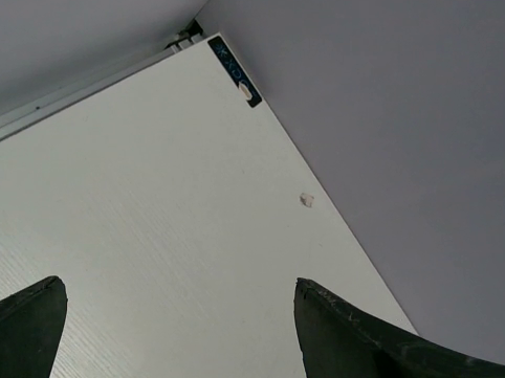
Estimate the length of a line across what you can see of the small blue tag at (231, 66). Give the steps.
Actual size ≈ 10.8 cm
Opposite edges: (213, 39), (257, 103)
Size in pixels = √((257 - 213)² + (103 - 39)²) = 78 px
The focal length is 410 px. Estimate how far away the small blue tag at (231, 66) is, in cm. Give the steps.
Distance from the camera = focal length · actual size / size in pixels = 410 · 10.8 / 78 = 56.8 cm
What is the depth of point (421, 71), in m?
0.473
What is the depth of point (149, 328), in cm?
40.7
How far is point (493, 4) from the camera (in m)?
0.406
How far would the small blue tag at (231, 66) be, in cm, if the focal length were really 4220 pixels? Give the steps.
Distance from the camera = focal length · actual size / size in pixels = 4220 · 10.8 / 78 = 584.3 cm
